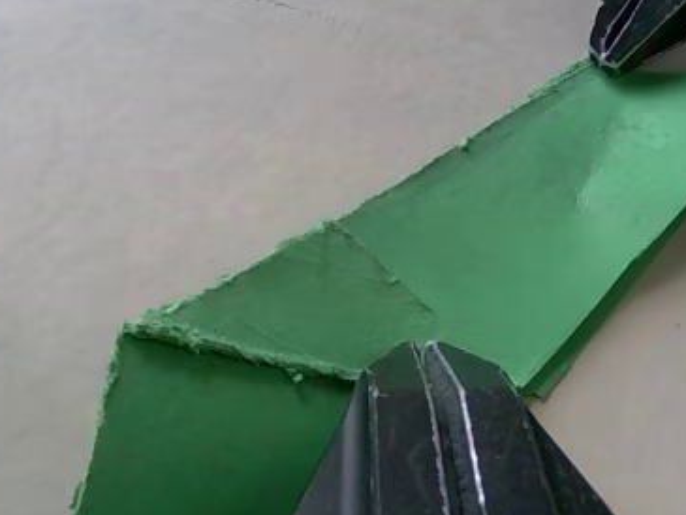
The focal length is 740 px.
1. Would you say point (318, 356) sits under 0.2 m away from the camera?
yes
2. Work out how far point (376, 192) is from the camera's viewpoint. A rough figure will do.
approx. 0.12 m
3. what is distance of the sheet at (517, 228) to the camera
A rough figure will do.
approx. 0.12 m
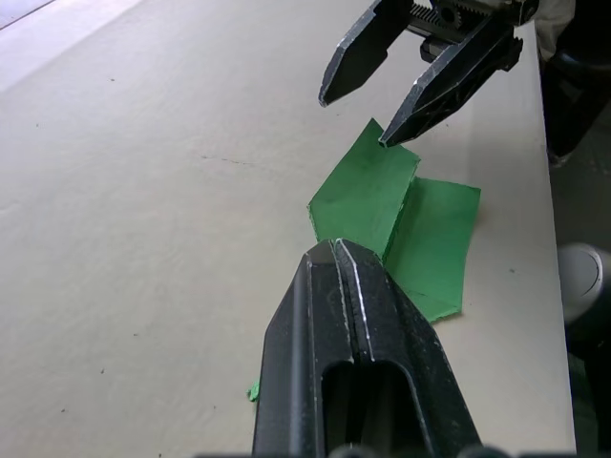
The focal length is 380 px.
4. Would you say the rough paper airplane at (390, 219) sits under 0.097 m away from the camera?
no
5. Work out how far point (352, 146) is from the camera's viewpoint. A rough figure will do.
approx. 0.21 m
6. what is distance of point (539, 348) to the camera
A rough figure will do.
approx. 0.16 m
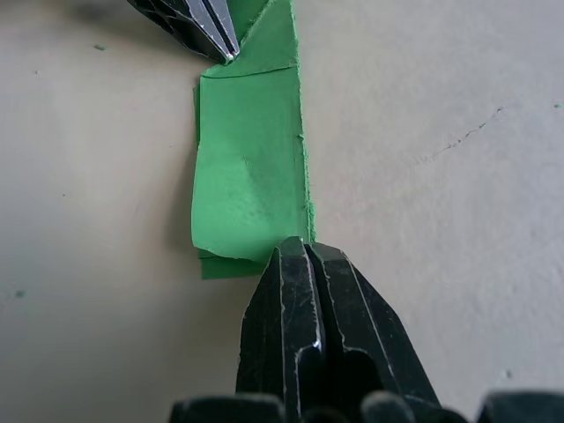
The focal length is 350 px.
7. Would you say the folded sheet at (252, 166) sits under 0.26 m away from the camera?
yes
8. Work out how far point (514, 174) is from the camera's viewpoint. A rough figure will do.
approx. 0.11 m
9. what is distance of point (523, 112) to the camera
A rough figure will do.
approx. 0.12 m
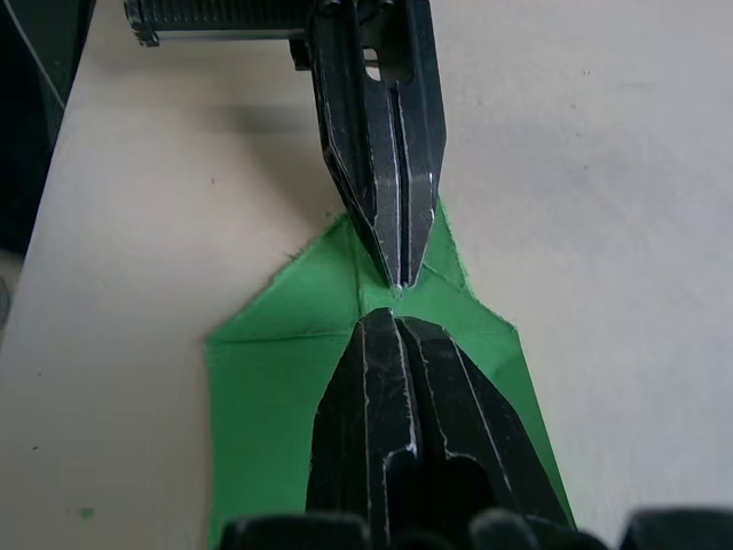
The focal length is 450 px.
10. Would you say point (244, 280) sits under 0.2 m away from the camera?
yes
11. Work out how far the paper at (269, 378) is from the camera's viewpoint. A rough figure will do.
approx. 0.11 m
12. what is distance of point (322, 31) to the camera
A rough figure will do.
approx. 0.11 m
